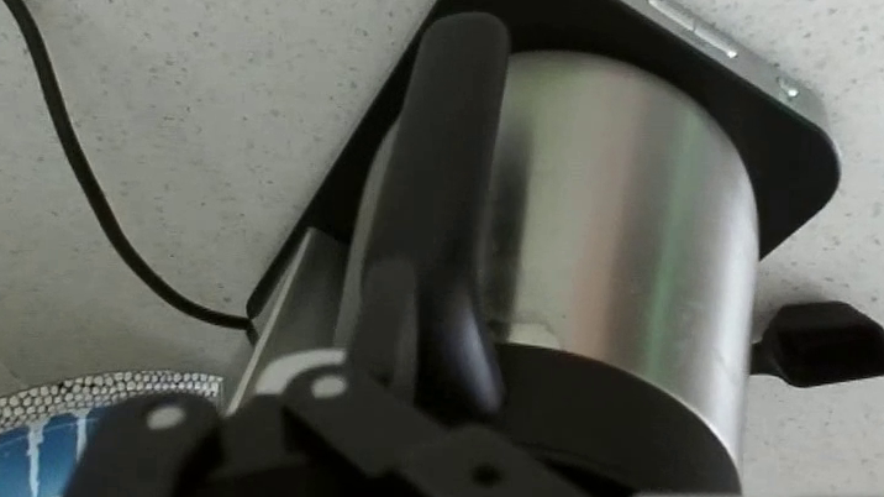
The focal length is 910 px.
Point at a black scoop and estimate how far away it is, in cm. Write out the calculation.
Pixel: (817, 343)
Edge pixels: (819, 301), (824, 385)
Span in pixels = √((824 - 819)² + (385 - 301)²) = 84 px
True span ≈ 4.1 cm
Depth = focal length · true span / span in pixels = 910 · 4.1 / 84 = 44.4 cm
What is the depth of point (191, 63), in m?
0.409
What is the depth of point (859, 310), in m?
0.438
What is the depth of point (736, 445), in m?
0.256
